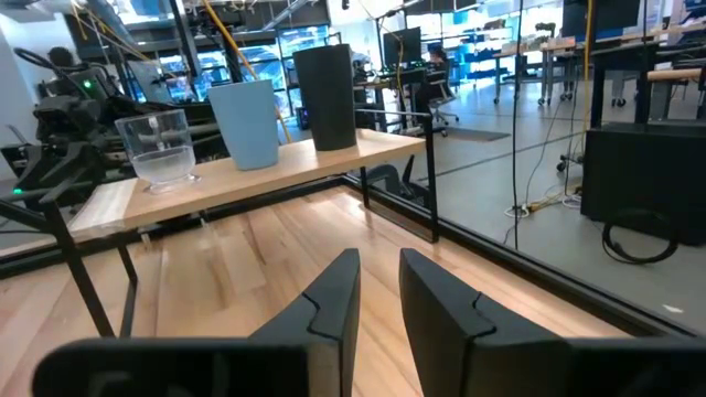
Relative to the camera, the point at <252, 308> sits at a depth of 43 centimeters.
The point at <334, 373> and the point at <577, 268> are 195 centimeters apart.
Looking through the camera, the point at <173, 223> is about 70 centimeters away.
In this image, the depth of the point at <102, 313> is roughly 34 centimeters.
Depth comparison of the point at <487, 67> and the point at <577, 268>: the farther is the point at <487, 67>.
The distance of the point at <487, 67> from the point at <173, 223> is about 490 centimeters.
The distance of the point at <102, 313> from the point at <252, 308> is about 15 centimeters.
